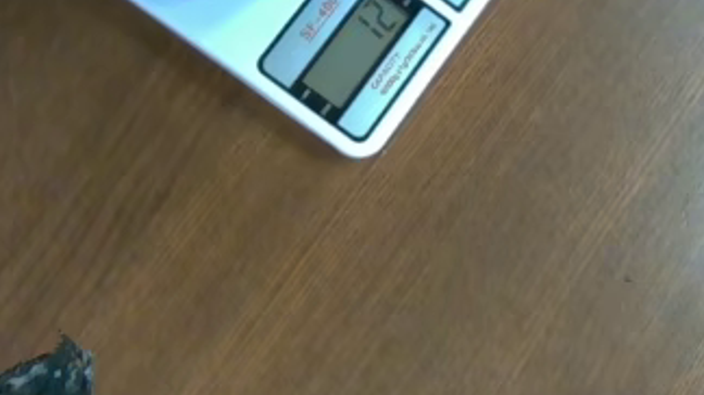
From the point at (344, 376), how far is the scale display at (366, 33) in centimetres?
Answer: approximately 14.6 centimeters
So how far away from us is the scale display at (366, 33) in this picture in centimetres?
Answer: approximately 30.1 centimeters
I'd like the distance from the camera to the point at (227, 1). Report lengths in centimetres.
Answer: approximately 29.8 centimeters
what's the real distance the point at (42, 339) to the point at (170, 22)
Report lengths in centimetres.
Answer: approximately 14.1 centimeters
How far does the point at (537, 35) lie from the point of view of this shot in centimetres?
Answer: approximately 31.9 centimeters
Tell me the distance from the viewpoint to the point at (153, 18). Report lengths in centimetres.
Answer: approximately 32.2 centimeters
